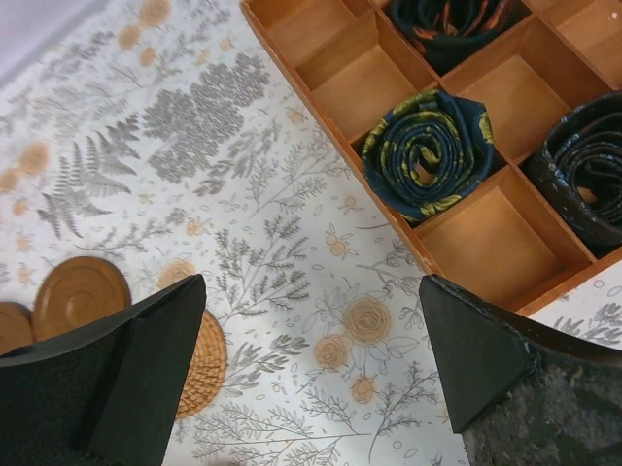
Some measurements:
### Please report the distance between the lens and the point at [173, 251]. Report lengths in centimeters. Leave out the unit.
36.8

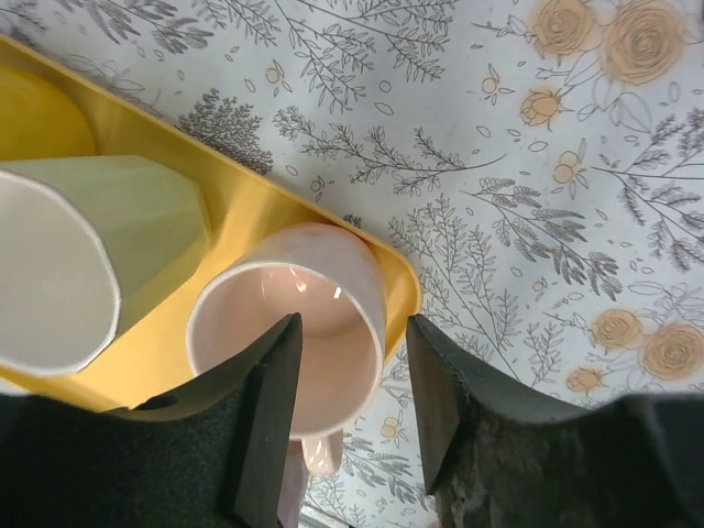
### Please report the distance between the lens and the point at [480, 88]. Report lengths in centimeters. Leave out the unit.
22.8

